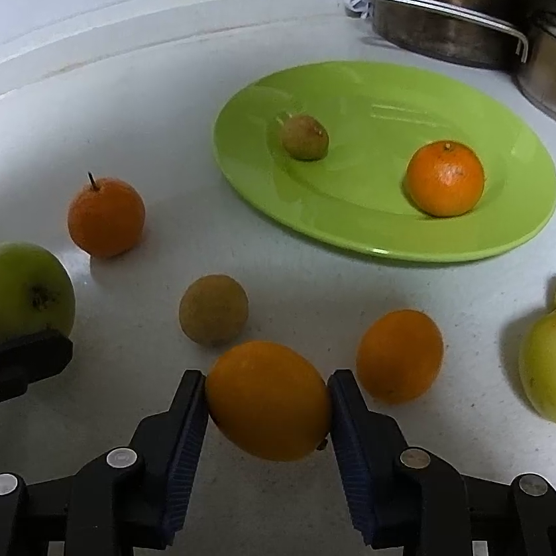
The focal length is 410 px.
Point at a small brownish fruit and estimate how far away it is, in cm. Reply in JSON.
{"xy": [305, 137], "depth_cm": 22.4}
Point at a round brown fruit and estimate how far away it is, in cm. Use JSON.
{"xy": [213, 309], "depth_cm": 15.1}
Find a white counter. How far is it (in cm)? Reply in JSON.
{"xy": [195, 67], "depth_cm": 36.0}
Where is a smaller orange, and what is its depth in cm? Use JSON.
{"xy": [401, 356], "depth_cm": 13.1}
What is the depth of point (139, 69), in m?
0.373
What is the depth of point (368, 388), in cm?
13.7
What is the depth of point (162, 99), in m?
0.318
